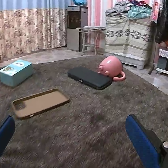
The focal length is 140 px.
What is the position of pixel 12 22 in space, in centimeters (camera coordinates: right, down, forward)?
(-129.9, -113.3, 206.5)

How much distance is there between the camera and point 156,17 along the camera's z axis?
1.592m

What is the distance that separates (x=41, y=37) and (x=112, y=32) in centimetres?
151.0

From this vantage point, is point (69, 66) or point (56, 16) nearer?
point (69, 66)

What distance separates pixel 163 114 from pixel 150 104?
0.164ft

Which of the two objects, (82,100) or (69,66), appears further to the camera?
(69,66)

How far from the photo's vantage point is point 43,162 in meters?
0.195

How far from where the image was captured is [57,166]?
191 millimetres

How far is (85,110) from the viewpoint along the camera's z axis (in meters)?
0.331

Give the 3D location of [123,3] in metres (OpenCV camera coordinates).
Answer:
(0.700, -1.328, 1.933)

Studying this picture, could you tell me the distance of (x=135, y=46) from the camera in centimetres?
200.2

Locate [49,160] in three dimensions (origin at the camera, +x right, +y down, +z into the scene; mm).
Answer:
(-55, 132, 200)

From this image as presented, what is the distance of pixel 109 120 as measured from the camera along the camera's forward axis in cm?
30.2

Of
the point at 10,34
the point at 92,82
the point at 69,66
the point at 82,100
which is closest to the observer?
the point at 82,100

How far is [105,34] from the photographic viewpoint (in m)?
2.489

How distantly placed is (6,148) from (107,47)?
2335mm

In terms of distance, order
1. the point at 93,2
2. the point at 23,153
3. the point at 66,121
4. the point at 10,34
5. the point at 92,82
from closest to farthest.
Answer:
the point at 23,153 < the point at 66,121 < the point at 92,82 < the point at 10,34 < the point at 93,2

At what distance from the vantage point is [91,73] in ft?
1.624

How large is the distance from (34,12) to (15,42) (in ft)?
2.418

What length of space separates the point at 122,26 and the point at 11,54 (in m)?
2.082

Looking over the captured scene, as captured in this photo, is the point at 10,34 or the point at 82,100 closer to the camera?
the point at 82,100

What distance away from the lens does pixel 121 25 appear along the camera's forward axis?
2.005 m

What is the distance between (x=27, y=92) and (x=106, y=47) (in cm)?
215.7
